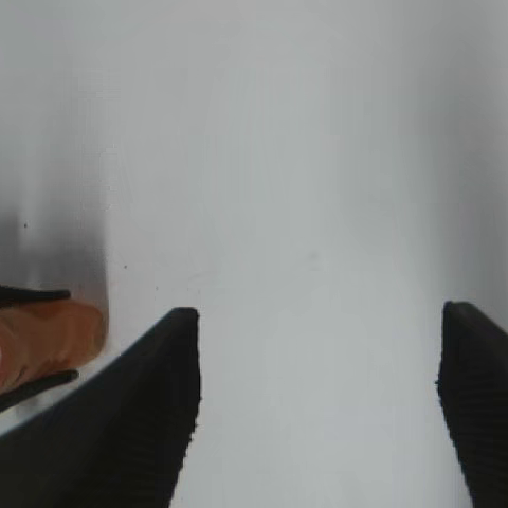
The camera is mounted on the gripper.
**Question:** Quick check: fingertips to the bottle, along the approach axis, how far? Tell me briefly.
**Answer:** Along the tool axis, the bottle sits beyond the tool tip by 20.3 cm.

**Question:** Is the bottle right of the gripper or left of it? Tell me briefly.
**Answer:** In this image, the bottle sits on the gripper's left.

